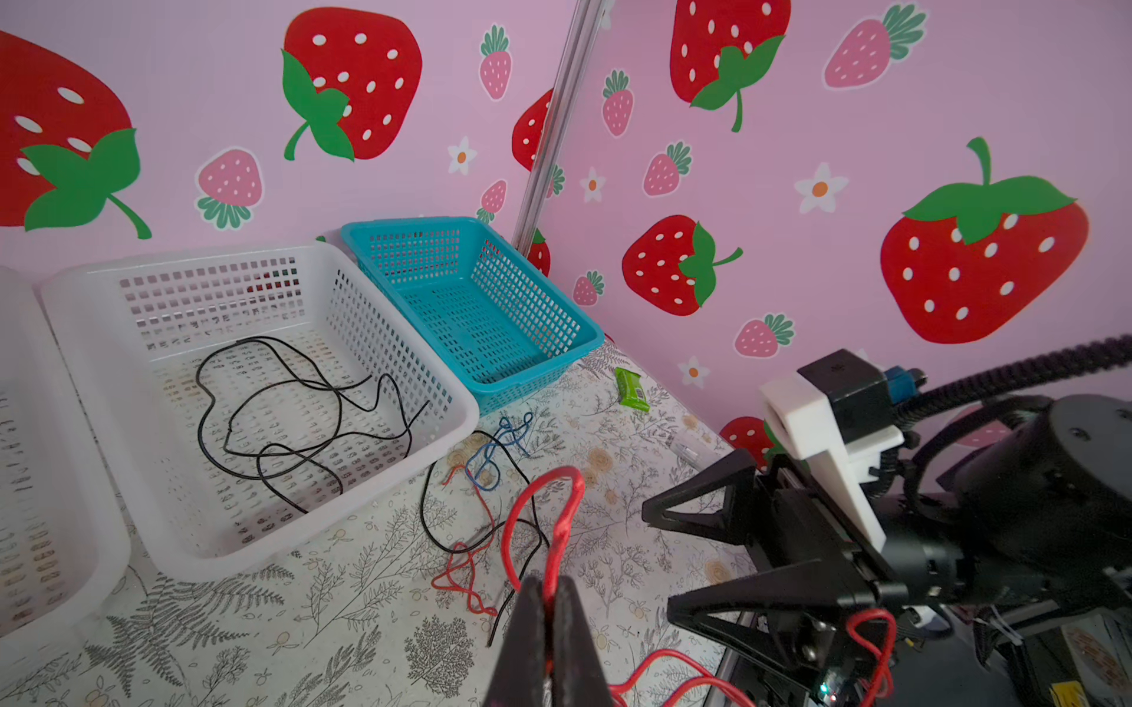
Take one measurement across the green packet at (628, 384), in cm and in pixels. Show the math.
Physical size: about 7.1 cm
Edge pixels: (624, 368), (636, 409)
Apparent size = sqrt((636 - 624)^2 + (409 - 368)^2) = 43 px
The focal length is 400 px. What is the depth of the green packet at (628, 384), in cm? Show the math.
Distance = focal length * physical size / apparent size = 400 * 7.1 / 43 = 66.0 cm
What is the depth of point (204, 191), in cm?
44.4
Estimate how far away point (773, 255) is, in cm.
60.5
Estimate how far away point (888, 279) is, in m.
0.527
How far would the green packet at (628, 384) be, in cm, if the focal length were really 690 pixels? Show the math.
Distance = focal length * physical size / apparent size = 690 * 7.1 / 43 = 113.9 cm
